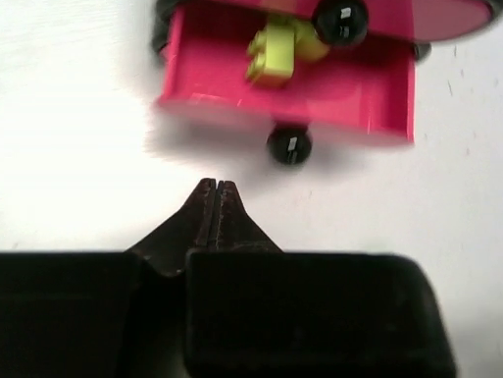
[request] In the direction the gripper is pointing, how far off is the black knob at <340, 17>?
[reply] Roughly 3.9 inches ahead of the tips.
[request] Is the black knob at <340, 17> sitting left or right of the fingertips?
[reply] Looks like right.
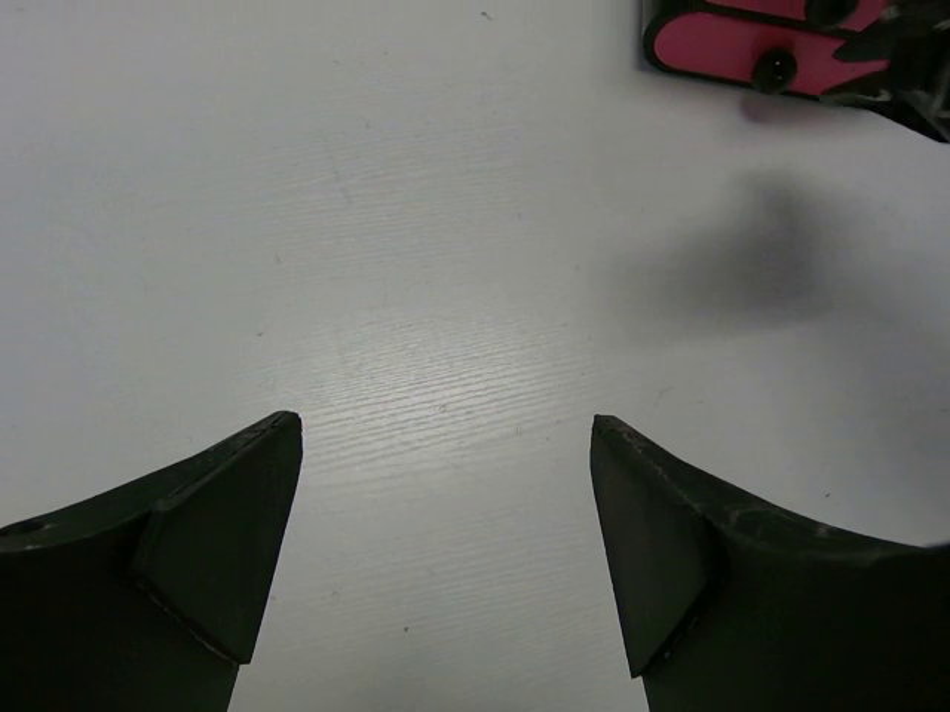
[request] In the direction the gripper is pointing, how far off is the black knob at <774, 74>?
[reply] Roughly 13.7 inches ahead of the tips.
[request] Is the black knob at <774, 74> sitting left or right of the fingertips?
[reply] Looks like right.
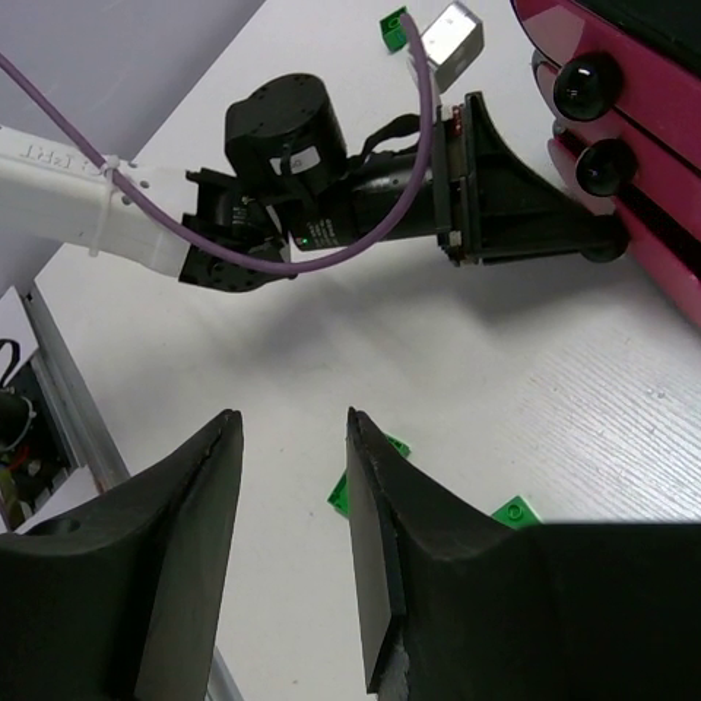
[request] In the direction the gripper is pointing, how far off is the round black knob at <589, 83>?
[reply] Roughly 7.3 inches ahead of the tips.
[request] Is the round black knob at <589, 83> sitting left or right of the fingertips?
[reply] Looks like right.
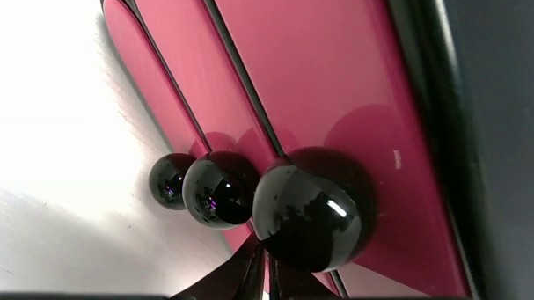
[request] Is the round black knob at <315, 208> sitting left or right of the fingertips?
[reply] Looks like right.
